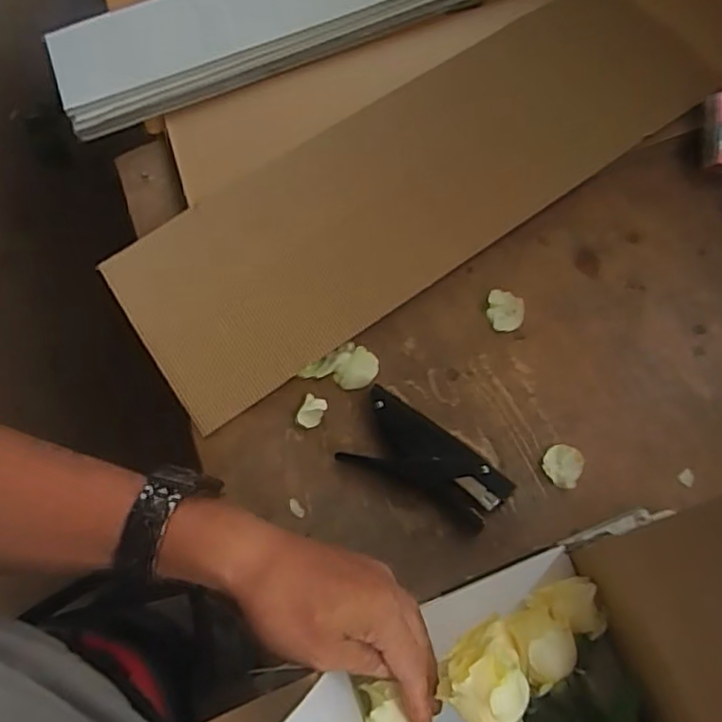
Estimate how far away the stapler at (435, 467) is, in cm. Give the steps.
Edges: (368, 409), (515, 489)
Physical size ≈ 14.9 cm
Size in the image = √((515 - 368)² + (489 - 409)²) = 167 px
Focal length ≈ 610 px
Distance = focal length × physical size / size in the image = 610 × 14.9 / 167 = 54.4 cm
